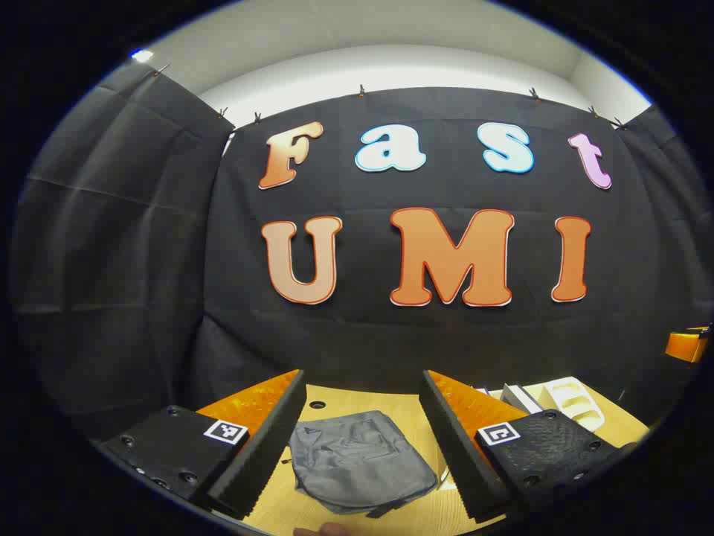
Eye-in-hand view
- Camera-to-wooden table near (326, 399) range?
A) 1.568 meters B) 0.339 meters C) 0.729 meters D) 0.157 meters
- C
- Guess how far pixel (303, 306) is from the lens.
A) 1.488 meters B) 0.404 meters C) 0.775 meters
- C
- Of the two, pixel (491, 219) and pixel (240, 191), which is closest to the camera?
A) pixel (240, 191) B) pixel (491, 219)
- B
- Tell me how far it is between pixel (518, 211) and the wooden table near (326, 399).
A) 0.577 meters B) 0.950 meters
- B
